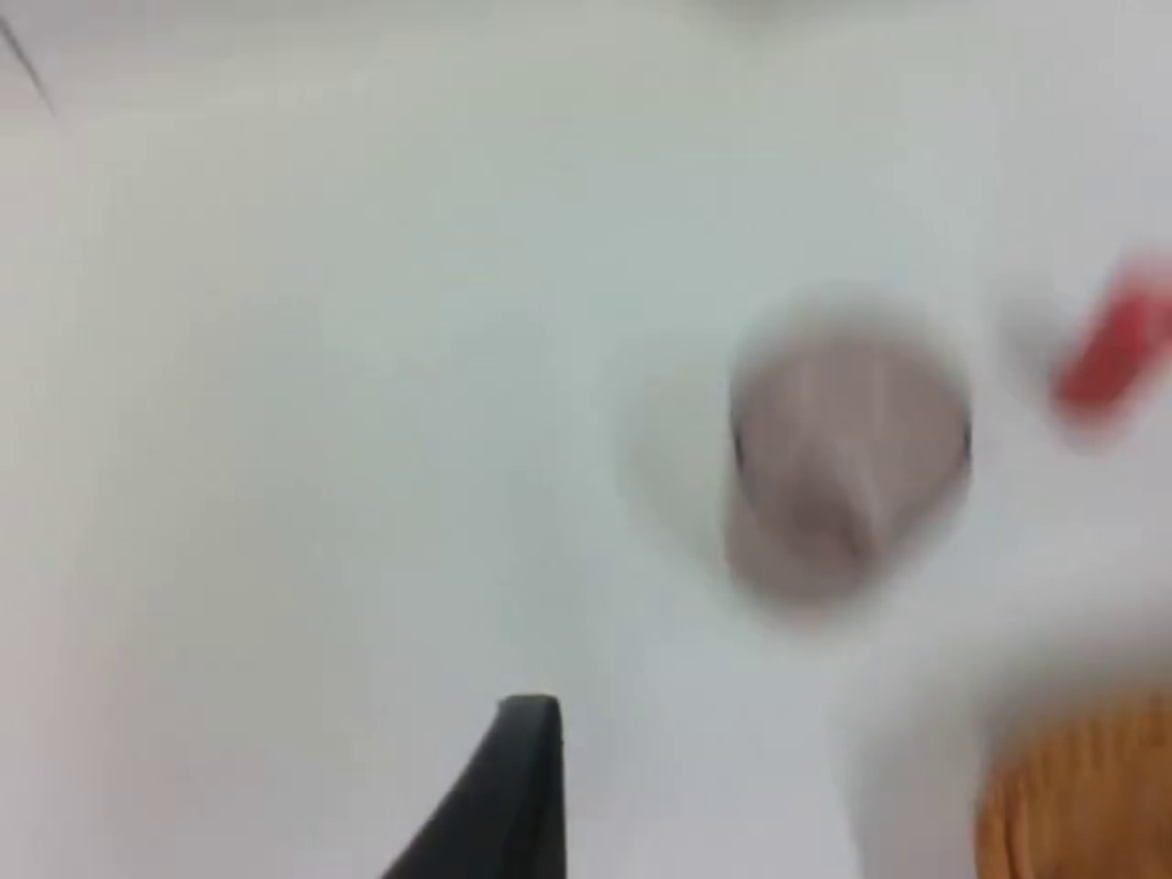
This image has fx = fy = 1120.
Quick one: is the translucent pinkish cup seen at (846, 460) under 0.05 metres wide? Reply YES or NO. NO
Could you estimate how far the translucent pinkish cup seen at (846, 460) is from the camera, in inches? 14.1 inches
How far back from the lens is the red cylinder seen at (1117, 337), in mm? 398 millimetres
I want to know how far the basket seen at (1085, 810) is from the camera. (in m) 0.353 metres
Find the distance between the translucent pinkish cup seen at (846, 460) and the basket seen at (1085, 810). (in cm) 13.1 centimetres
